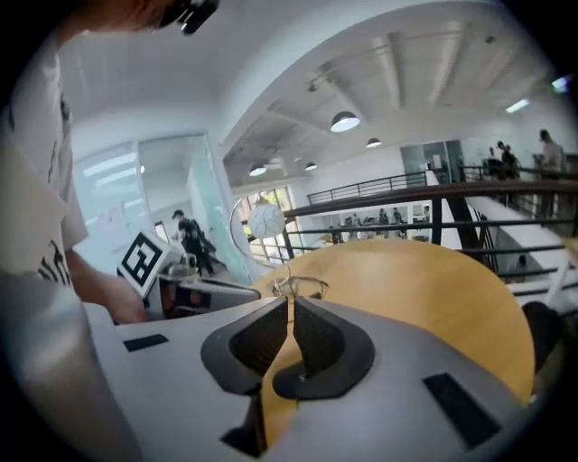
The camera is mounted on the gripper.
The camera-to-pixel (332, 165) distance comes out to 18.3 ft.
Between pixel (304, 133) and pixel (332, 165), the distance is 6.6 ft.
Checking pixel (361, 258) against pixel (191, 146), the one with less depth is pixel (361, 258).
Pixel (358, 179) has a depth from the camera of 17.4 ft.
